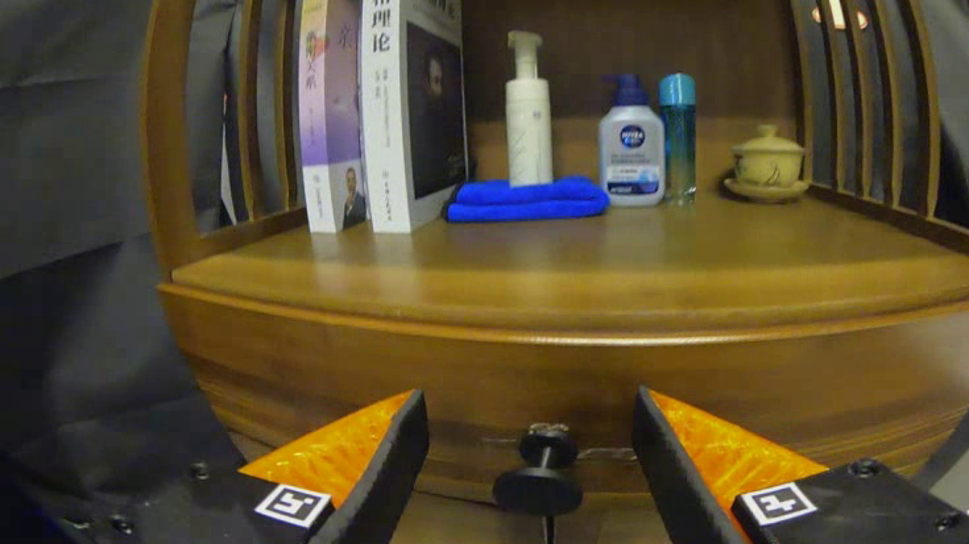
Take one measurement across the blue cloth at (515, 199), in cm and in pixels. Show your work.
Physical size ≈ 13.0 cm
Edges: (450, 203), (607, 195)
Size in pixels = sqrt((607 - 450)^2 + (203 - 195)^2) = 157 px
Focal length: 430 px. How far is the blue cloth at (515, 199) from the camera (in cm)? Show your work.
Distance from the camera = focal length * physical size / size in pixels = 430 * 13.0 / 157 = 35.6 cm
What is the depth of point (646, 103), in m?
0.369
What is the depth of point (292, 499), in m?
0.061
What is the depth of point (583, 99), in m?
0.481
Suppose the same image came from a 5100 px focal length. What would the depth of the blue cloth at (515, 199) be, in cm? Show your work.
Distance from the camera = focal length * physical size / size in pixels = 5100 * 13.0 / 157 = 422.3 cm
